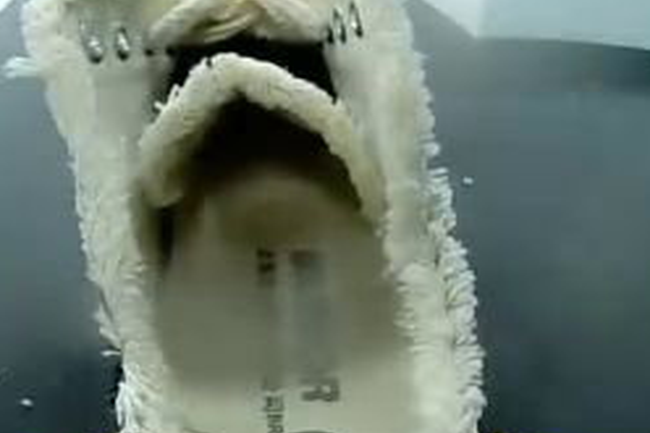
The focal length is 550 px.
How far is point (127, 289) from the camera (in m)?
0.10
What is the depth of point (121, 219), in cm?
10.5
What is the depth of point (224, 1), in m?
0.13
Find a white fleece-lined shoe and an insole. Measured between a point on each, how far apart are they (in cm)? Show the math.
White fleece-lined shoe: at (276, 261), depth ≈ 13.9 cm
Insole: at (284, 339), depth ≈ 12.7 cm
Difference in the image plane ≈ 1.8 cm
Depth difference = 13.9 - 12.7 = 1.2 cm
Distance = √(difference in the image plane² + depth difference²) = √(1.8² + 1.2²) = 2.2 cm
